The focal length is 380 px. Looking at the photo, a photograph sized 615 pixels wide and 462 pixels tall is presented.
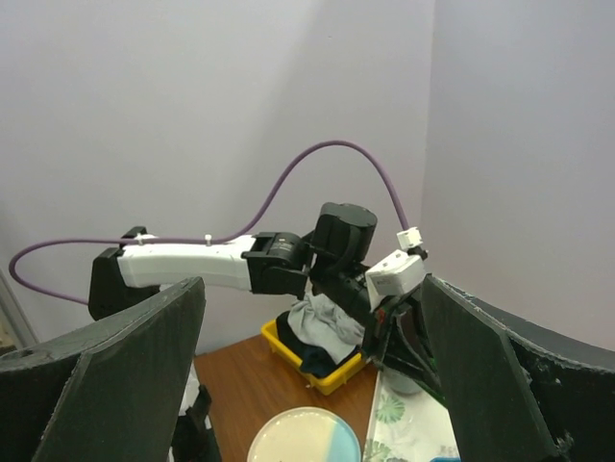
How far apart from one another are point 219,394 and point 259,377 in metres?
0.10

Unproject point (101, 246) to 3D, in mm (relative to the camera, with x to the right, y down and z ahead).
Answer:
(-457, 21, 801)

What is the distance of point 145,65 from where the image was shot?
0.70m

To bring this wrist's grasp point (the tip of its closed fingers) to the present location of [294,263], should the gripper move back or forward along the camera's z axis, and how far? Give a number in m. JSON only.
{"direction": "forward", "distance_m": 0.319}

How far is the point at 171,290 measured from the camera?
124 mm

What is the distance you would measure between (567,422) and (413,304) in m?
0.35

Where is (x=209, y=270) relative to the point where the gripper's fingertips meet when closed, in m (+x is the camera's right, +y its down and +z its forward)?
(-0.135, 0.026, 0.337)

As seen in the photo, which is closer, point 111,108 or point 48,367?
point 48,367

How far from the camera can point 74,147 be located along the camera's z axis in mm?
706

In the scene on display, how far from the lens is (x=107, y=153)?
0.73 meters

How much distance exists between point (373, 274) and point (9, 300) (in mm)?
752

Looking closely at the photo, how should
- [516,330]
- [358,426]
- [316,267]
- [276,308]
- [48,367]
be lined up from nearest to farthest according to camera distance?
[48,367]
[516,330]
[316,267]
[358,426]
[276,308]

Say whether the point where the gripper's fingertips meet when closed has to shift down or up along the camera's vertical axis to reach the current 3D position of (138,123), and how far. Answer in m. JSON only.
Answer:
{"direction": "up", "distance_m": 0.240}

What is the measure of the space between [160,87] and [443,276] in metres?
0.91

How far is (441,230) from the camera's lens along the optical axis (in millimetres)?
1100

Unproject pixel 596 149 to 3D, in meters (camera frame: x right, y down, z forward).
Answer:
(0.504, -0.156, 0.669)

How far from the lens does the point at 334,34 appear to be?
0.83 meters

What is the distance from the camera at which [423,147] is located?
1.07m

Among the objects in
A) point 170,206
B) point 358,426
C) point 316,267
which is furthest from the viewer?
point 170,206

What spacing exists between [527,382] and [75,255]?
0.89 meters

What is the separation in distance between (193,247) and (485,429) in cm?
45.0

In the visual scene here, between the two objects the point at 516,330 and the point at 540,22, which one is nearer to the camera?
the point at 516,330

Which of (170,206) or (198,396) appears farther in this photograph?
(170,206)

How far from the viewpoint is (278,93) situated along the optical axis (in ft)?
2.73

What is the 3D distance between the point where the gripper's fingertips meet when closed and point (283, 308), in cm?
93.2

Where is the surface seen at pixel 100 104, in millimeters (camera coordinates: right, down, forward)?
(-400, -246, 697)

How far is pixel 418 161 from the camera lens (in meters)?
1.08
